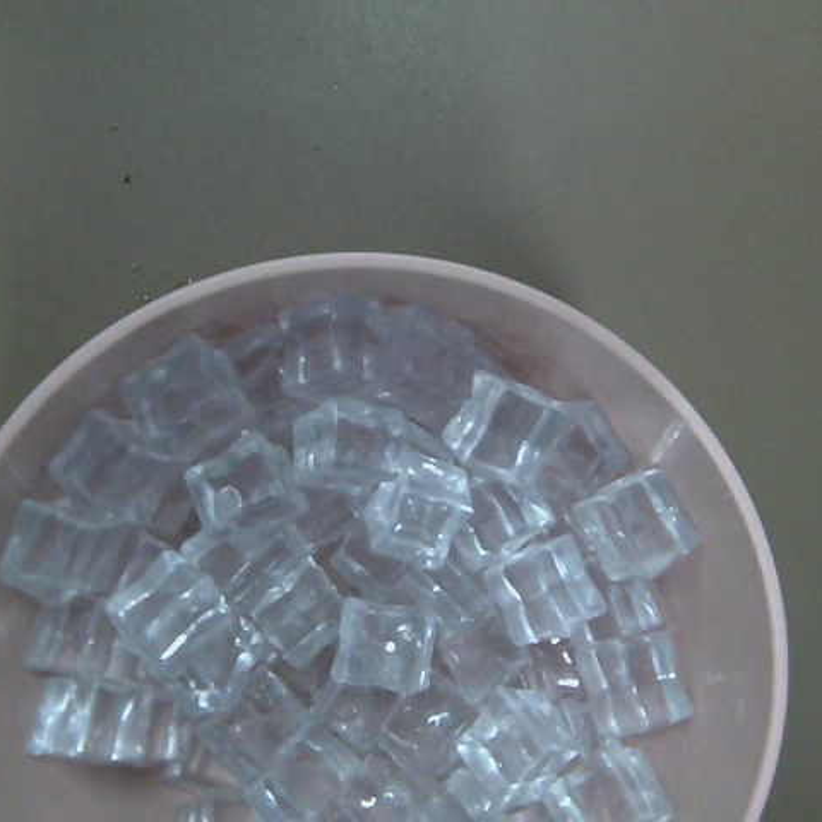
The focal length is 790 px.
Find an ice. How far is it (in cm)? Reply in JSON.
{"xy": [386, 641], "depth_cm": 22.8}
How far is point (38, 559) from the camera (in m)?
0.193
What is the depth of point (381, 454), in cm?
21.6
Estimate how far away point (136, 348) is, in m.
0.177
